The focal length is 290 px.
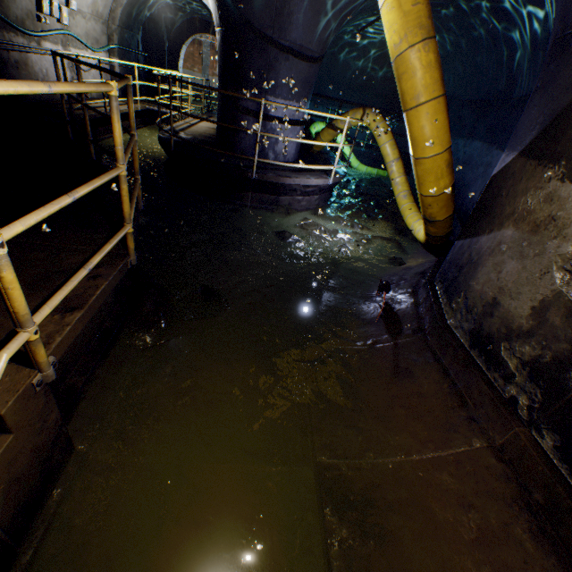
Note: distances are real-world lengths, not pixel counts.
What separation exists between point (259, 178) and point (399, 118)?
38.8 feet

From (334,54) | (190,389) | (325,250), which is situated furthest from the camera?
(334,54)

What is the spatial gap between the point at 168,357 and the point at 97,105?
968cm

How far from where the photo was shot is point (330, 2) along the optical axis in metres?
5.30

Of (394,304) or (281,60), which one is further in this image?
(281,60)

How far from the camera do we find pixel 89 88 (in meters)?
1.57

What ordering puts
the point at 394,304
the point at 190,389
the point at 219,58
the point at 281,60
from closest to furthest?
1. the point at 190,389
2. the point at 394,304
3. the point at 281,60
4. the point at 219,58

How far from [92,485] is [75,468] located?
169 mm

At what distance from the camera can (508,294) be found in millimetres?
2402

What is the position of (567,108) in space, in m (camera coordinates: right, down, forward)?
(2.12, -1.33, 2.15)

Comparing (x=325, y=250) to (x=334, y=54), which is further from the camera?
(x=334, y=54)

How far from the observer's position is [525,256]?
7.54 ft

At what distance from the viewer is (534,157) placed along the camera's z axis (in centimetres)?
242

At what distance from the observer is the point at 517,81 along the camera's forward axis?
5.90m

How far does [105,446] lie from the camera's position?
2.13 metres

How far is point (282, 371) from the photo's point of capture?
302 centimetres

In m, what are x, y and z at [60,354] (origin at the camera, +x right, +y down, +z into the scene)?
(-1.31, 0.40, 1.67)

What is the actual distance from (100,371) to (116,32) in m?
13.2

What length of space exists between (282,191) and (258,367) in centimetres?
426

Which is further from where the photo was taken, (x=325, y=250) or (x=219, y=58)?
(x=219, y=58)

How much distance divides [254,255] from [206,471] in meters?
3.43

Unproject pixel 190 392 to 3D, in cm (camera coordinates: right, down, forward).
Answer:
(-87, 98, 261)

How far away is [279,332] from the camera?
3500 mm
